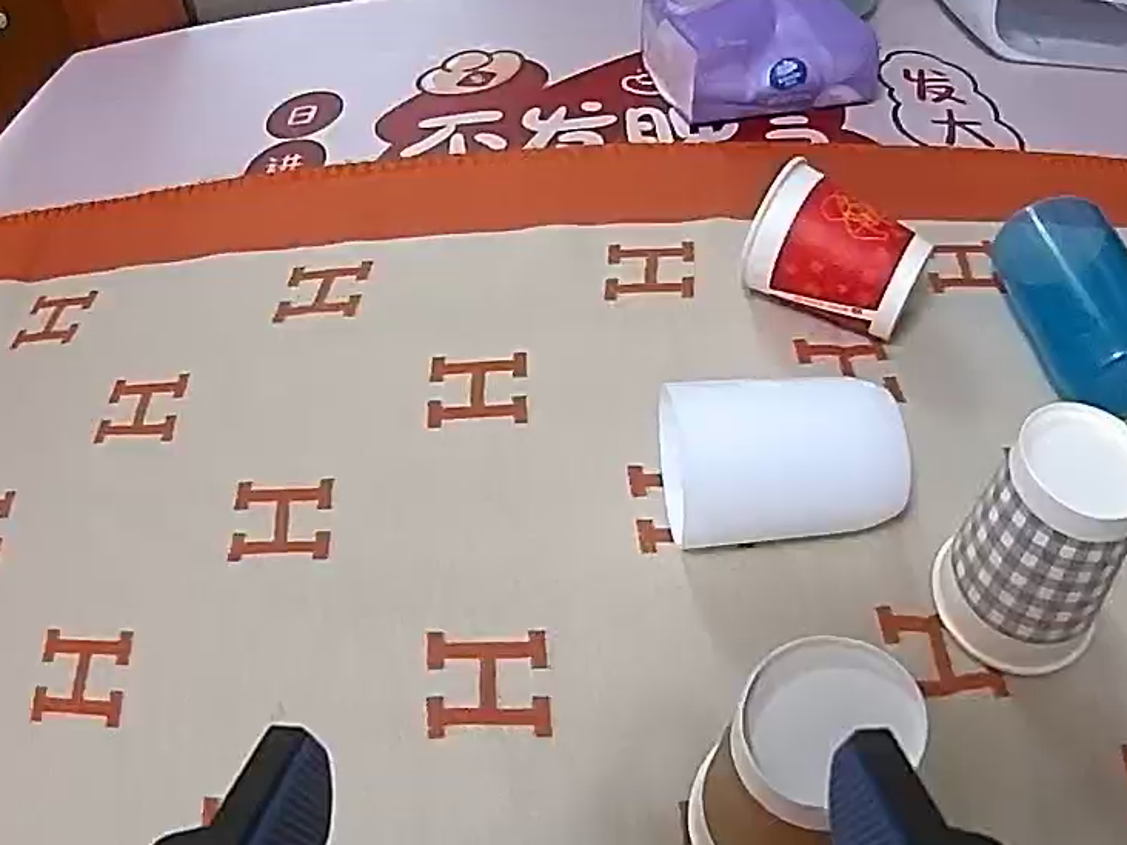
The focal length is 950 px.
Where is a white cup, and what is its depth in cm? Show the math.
Location: (758, 460)
Edges: (660, 466), (909, 453)
Apparent size = √((909 - 660)² + (466 - 453)²) = 249 px
True size ≈ 9.8 cm
Distance from the camera = focal length · true size / apparent size = 950 · 9.8 / 249 = 37.4 cm
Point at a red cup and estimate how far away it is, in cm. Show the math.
Location: (826, 253)
Edges: (755, 214), (910, 291)
Apparent size = √((910 - 755)² + (291 - 214)²) = 173 px
True size ≈ 8.0 cm
Distance from the camera = focal length · true size / apparent size = 950 · 8.0 / 173 = 43.9 cm
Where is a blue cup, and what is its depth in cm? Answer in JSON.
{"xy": [1083, 300], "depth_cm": 40.3}
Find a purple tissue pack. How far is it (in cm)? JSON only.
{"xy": [765, 51], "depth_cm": 55.4}
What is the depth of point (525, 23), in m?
0.691
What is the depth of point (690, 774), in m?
0.329
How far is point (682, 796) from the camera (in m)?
0.324
